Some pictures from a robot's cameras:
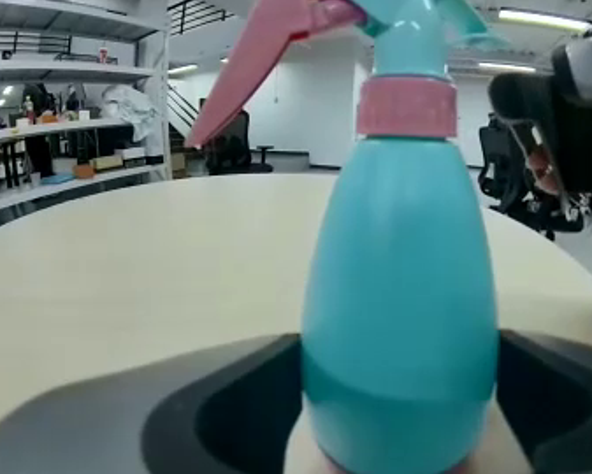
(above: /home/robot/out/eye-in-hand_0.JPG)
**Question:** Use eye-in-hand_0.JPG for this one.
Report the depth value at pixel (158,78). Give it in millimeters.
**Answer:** 2282

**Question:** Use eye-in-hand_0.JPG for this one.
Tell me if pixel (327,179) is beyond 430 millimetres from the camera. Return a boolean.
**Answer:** true

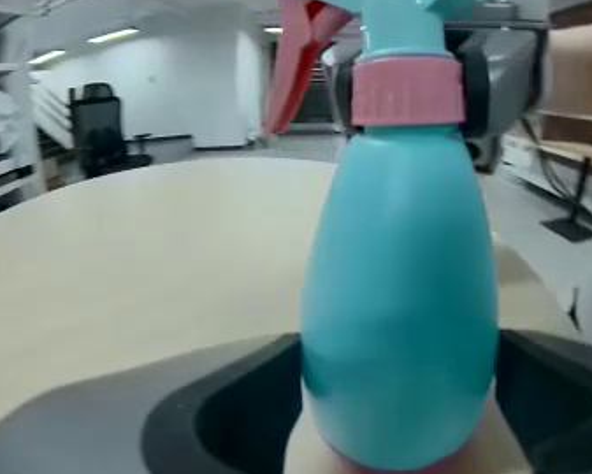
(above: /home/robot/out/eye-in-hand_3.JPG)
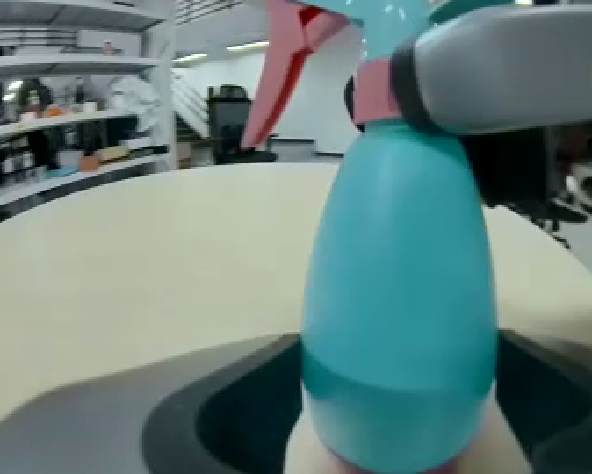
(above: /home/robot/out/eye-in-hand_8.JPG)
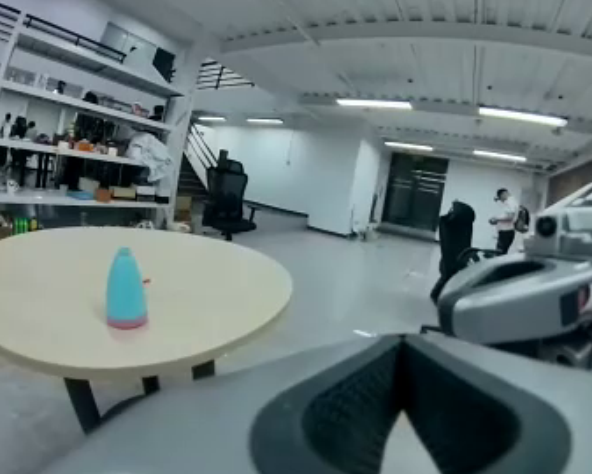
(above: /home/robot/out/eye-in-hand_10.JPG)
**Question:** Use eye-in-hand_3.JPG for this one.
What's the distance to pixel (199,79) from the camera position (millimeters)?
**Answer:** 4841

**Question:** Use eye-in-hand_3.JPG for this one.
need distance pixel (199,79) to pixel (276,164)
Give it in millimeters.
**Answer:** 5409

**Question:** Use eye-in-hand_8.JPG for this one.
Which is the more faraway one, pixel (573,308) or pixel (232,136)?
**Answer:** pixel (232,136)

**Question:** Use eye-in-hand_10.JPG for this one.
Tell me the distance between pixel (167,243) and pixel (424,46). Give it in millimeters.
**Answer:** 3061

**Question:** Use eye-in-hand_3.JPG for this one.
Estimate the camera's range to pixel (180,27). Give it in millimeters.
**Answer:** 4294

